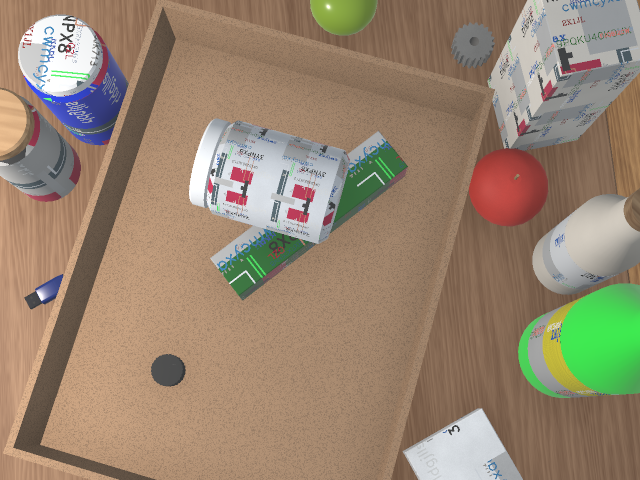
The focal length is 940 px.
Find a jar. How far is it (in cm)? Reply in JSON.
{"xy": [269, 179], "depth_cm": 73.7}
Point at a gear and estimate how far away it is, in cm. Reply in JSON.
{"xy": [478, 42], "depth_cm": 86.6}
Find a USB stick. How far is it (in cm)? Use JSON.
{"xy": [44, 292], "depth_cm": 83.2}
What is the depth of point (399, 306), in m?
0.835
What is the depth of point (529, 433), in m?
0.818
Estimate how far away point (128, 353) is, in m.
0.829
